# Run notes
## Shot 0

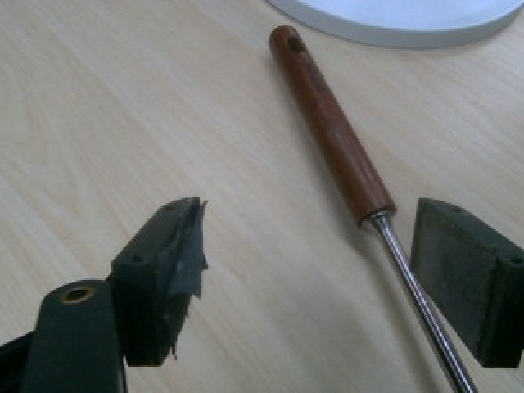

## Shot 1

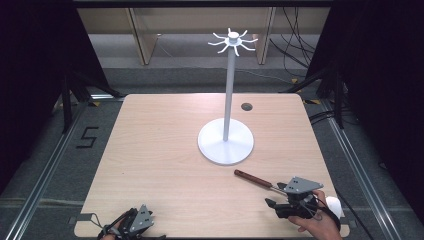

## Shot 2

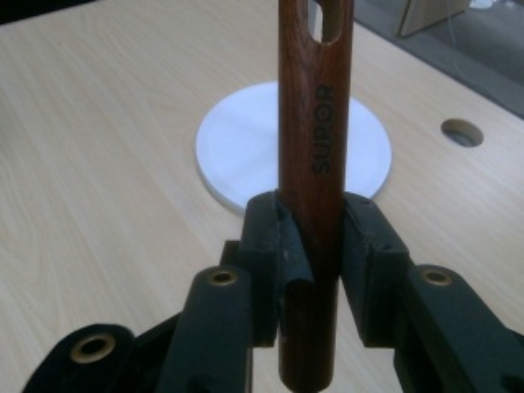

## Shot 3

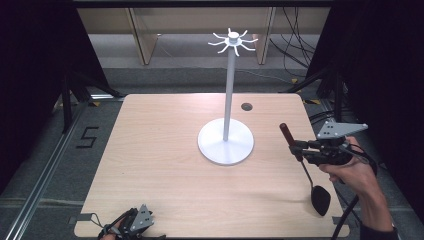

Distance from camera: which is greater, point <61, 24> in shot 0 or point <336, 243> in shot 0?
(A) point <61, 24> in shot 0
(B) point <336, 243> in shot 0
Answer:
A
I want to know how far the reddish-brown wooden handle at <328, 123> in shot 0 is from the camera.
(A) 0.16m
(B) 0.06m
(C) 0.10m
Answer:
A
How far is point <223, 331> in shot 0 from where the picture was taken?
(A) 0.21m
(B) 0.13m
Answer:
B
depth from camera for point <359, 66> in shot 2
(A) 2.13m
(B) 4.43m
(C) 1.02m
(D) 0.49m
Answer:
D
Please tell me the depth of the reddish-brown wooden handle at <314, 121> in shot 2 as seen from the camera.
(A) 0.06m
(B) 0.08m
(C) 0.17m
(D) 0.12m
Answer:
B
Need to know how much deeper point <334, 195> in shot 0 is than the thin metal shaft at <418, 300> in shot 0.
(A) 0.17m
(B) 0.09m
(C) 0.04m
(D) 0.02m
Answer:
C
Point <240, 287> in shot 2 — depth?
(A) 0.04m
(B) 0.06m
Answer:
B
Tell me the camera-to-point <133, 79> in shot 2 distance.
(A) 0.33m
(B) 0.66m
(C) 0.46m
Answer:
C
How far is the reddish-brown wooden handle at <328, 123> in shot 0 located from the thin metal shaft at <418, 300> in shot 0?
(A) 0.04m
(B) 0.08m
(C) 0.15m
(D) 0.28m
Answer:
B
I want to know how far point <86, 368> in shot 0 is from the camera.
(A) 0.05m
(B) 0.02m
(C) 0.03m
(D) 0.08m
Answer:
A
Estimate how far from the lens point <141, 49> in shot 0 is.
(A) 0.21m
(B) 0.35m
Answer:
A
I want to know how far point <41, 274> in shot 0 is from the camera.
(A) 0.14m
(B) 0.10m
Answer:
A
